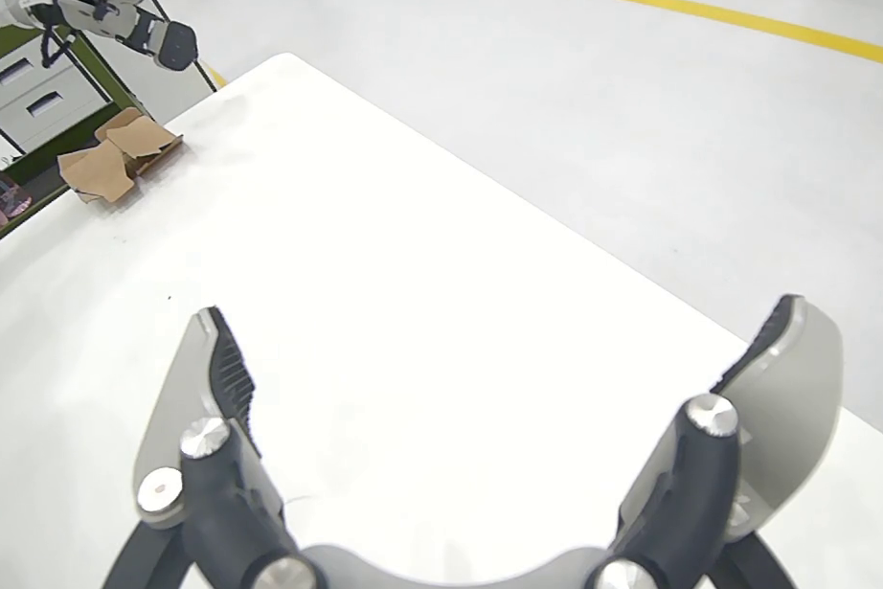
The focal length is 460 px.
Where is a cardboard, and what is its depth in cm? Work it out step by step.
Pixel: (132, 141)
Endpoints: (75, 191), (152, 119)
Span in the image = √((152 - 75)² + (191 - 119)²) = 105 px
Real span ≈ 13.9 cm
Distance from the camera = focal length · real span / span in the image = 460 · 13.9 / 105 = 60.9 cm
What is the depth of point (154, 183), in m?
0.59
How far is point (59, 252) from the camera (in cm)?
54.6
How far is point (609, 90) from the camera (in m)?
1.53
